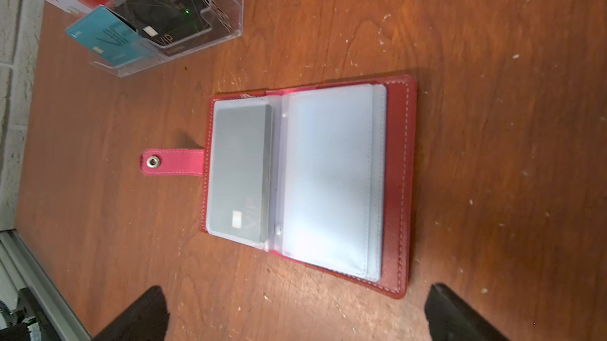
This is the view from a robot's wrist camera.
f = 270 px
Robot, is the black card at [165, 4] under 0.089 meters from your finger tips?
No.

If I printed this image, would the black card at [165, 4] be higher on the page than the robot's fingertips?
Yes.

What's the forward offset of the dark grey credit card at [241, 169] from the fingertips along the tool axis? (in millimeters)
101 millimeters.

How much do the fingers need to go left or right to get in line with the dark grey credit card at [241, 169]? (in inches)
Left by 1.4 inches.

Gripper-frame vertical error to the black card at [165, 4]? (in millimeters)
Up by 86 millimeters.

